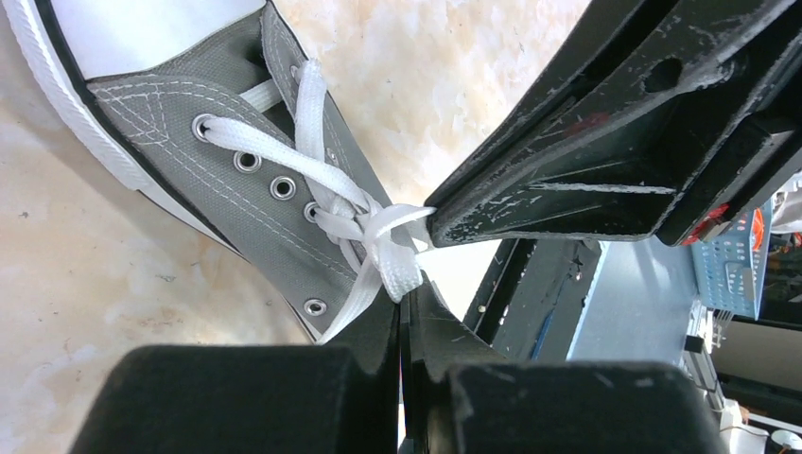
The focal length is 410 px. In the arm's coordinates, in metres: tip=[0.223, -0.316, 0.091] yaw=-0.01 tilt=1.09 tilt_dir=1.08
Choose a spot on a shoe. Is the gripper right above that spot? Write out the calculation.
Shoe: pixel (190, 98)
Going straight down, the gripper lands at: (357, 274)
Offset right in the image ≈ -0.068 m
Offset up in the image ≈ 0.058 m
Image right, in the arm's axes = (cos(yaw), sin(yaw)) = (cos(-0.01), sin(-0.01)) = (1.000, -0.010)
Image up, in the arm's axes = (-sin(yaw), cos(yaw)) = (0.010, 1.000)
Move = offset right × image right + offset up × image up = -0.068 × (1.000, -0.010) + 0.058 × (0.010, 1.000) = (-0.067, 0.059) m
Goal = tip + move = (0.223, -0.316) + (-0.067, 0.059) = (0.156, -0.257) m
Distance to move = √((-0.067)² + 0.059²) = 0.089 m
Lined up (within 0.02 m)? 0.089 ≥ 0.02, so no
